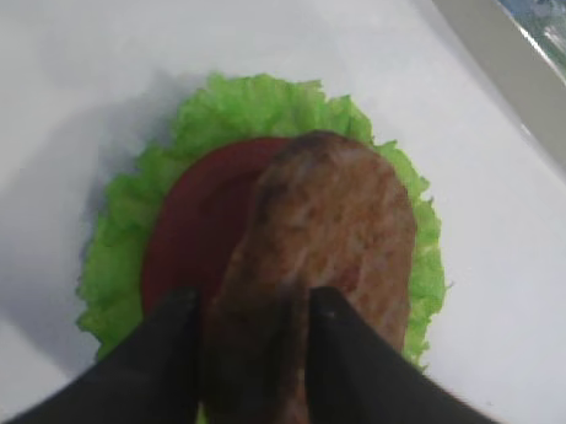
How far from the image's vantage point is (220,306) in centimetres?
11.3

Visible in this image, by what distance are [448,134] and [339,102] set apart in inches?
2.39

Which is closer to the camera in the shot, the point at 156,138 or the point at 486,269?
the point at 156,138

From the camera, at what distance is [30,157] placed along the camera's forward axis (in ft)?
0.600

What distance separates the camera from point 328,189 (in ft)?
0.395

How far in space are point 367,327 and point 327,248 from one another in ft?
0.085

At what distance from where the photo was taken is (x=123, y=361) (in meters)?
0.085

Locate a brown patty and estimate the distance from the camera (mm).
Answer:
(329, 241), 123 mm

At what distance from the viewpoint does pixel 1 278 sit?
7.18 inches

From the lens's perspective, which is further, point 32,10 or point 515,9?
point 515,9

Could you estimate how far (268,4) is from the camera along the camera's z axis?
0.204 m

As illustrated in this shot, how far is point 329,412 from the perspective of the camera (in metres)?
0.097

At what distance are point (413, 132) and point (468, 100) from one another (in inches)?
1.03

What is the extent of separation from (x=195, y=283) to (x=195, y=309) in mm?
58

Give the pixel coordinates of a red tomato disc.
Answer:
[195, 234]

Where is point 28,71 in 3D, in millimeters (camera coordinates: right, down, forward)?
(-78, -43, 182)

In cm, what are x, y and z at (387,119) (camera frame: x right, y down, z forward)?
(3.8, -3.4, 22.1)

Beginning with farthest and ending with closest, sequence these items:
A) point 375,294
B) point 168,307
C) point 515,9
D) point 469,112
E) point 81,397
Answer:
point 469,112, point 515,9, point 375,294, point 168,307, point 81,397

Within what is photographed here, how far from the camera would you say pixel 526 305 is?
9.66 inches
